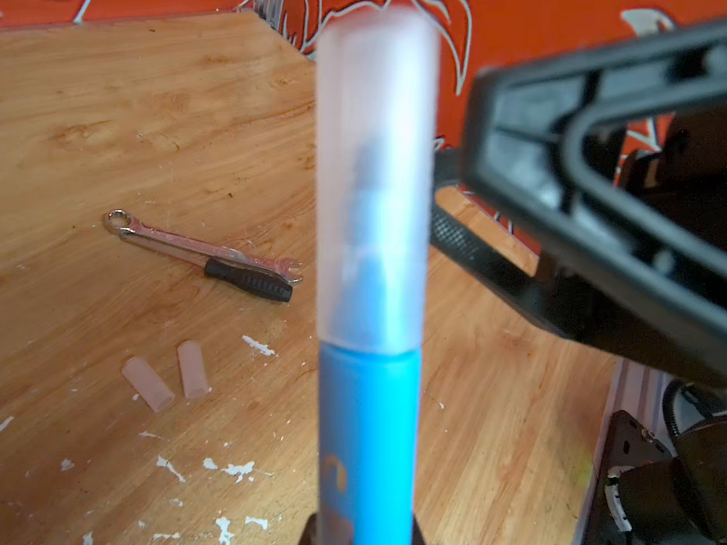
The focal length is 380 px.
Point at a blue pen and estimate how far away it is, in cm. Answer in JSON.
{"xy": [375, 50], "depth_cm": 4.0}
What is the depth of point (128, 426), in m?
0.247
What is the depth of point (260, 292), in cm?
32.3
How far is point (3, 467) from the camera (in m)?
0.215
